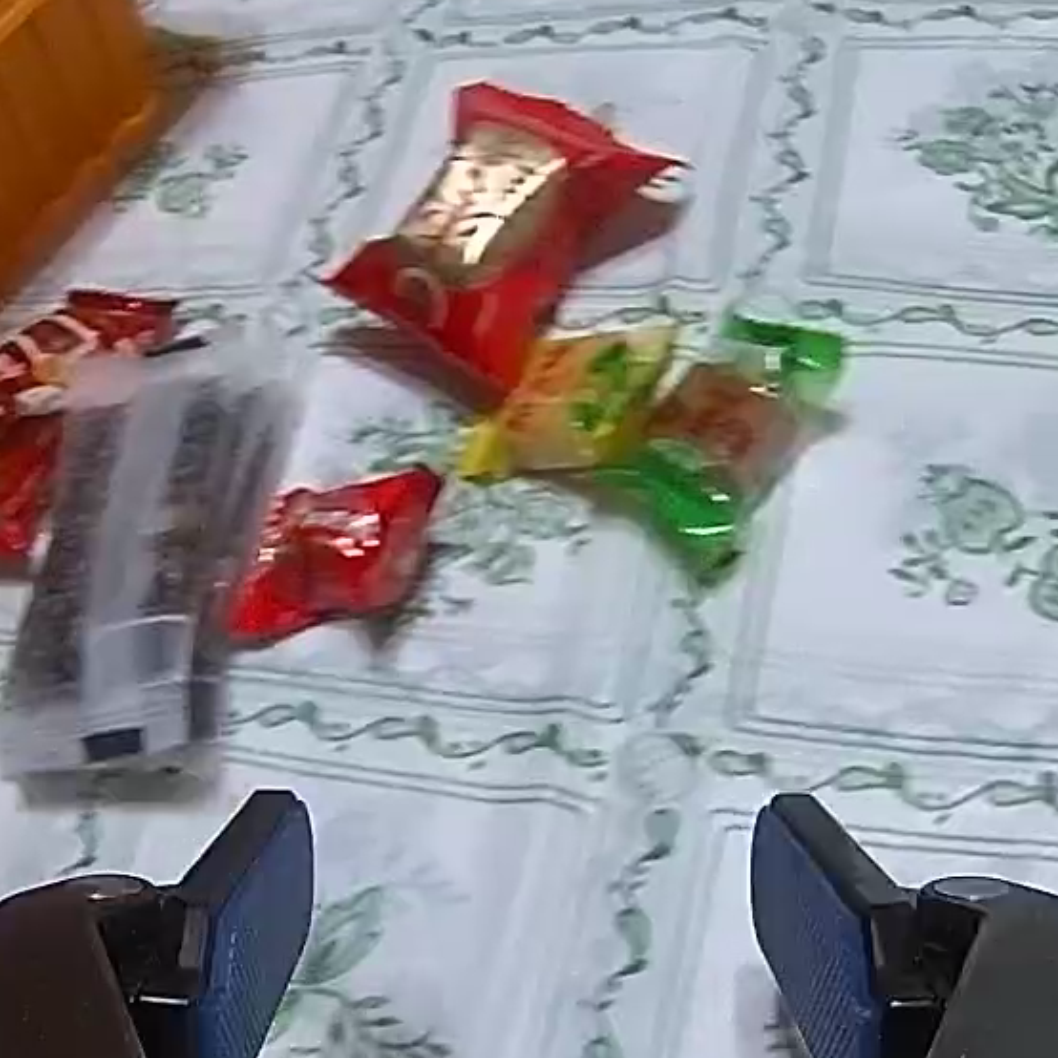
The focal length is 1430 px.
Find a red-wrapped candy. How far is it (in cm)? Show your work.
Position in the image: (338, 552)
Endpoints: (324, 490), (347, 617)
Size in pixels = √((347 - 324)² + (617 - 490)²) = 129 px
True size ≈ 2.2 cm
Distance = focal length × true size / size in pixels = 1430 × 2.2 / 129 = 24.4 cm
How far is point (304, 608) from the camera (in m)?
0.247
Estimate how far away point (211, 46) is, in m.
0.365
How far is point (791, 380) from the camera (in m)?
0.233
